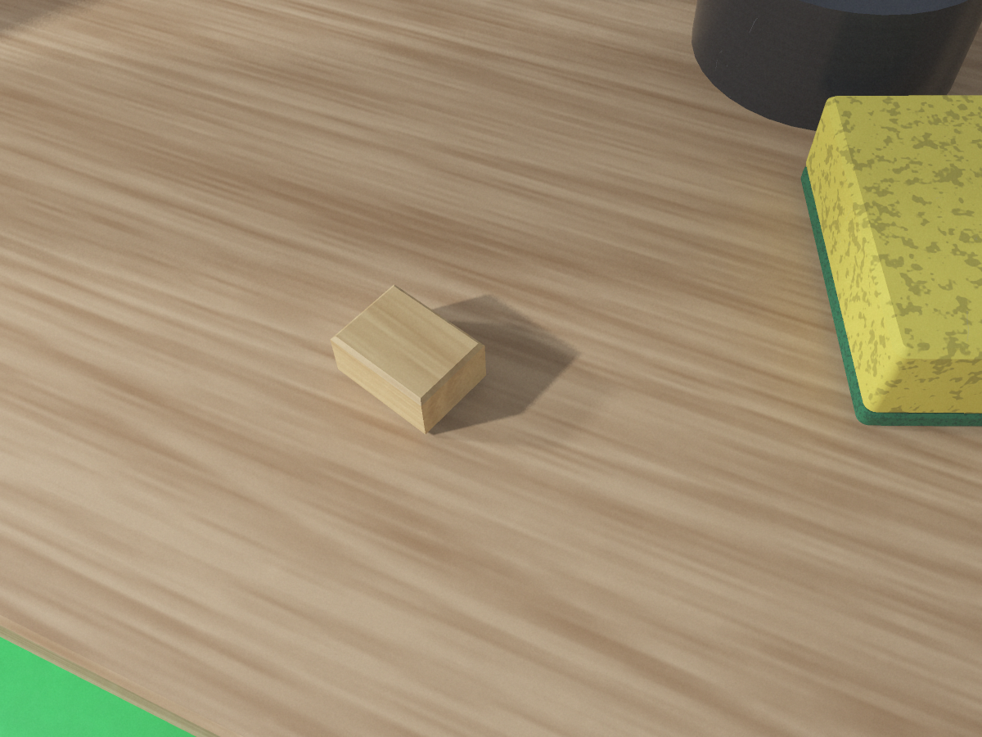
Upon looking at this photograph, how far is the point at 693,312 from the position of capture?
0.964ft

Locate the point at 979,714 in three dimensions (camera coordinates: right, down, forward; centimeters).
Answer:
(11.5, 8.1, 22.3)

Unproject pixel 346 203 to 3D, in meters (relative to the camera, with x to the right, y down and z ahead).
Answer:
(-0.049, -0.056, 0.324)

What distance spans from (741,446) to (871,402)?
0.120 ft

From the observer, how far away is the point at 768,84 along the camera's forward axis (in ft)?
1.094

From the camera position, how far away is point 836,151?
287mm

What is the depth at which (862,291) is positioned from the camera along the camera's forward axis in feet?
0.871

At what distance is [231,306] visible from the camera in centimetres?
29.9

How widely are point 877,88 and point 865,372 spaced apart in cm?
11.7

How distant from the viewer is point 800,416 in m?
0.271

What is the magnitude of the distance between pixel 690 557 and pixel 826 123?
0.477 feet

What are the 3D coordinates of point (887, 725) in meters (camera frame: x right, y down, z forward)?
(0.093, 0.084, 0.222)

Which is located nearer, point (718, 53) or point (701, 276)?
point (701, 276)

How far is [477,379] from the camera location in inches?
10.91

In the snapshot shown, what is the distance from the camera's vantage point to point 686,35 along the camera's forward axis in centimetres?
37.2

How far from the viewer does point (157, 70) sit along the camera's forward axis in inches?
14.46

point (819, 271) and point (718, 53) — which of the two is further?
point (718, 53)

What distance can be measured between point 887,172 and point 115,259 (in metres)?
0.243

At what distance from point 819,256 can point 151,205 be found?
0.734ft

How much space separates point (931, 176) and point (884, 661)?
5.45 inches

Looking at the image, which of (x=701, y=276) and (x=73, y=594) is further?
(x=701, y=276)

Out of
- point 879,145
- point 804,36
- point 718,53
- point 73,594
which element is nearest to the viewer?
point 73,594

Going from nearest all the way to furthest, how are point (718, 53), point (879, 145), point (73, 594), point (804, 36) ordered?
point (73, 594) → point (879, 145) → point (804, 36) → point (718, 53)
